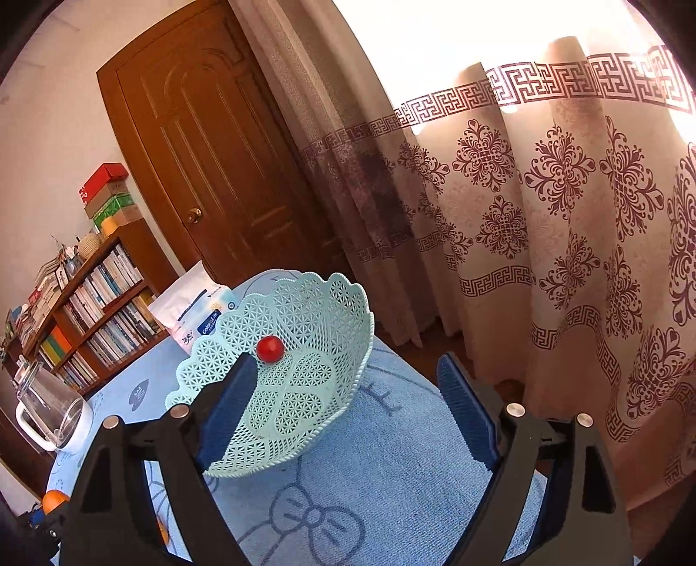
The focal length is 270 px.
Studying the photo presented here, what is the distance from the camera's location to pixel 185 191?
103.4cm

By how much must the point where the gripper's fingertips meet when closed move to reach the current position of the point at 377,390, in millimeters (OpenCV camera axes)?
(24, 45, 67)

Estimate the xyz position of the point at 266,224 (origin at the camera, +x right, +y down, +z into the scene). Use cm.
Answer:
(-36.7, -28.3, 119.3)

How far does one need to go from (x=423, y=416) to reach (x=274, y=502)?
126mm

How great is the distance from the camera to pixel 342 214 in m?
0.87

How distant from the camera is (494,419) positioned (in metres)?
0.06

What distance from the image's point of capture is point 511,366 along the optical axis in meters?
0.67

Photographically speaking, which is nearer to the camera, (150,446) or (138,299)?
(150,446)

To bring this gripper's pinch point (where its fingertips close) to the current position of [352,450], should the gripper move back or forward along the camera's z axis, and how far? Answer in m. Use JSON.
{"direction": "forward", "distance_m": 0.034}

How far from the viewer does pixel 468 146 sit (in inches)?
16.00

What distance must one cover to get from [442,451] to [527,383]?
48.1cm

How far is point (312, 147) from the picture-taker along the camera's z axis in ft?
2.58

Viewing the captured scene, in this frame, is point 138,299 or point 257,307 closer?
point 257,307

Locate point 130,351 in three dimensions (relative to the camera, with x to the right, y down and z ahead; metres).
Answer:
(-1.170, 0.357, 1.075)

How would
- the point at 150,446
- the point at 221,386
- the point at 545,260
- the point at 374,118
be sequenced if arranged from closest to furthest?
the point at 150,446 → the point at 221,386 → the point at 545,260 → the point at 374,118

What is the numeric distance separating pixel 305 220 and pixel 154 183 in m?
0.79

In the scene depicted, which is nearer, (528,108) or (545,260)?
(528,108)

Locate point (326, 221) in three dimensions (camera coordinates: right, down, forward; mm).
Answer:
(-88, -303, 1243)

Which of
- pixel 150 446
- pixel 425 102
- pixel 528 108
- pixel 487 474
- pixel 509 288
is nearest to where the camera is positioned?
pixel 150 446

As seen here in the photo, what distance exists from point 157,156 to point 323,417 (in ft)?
4.40

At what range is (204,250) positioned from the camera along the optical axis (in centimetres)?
116.3

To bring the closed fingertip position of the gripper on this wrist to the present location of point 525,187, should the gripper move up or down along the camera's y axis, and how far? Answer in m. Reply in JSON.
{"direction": "up", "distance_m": 0.160}

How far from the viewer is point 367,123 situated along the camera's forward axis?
0.67 m

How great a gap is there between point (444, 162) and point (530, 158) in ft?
0.70

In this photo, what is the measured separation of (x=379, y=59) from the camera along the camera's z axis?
42.1 centimetres

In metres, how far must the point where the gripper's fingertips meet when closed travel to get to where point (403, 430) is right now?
0.08

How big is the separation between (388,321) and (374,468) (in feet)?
3.00
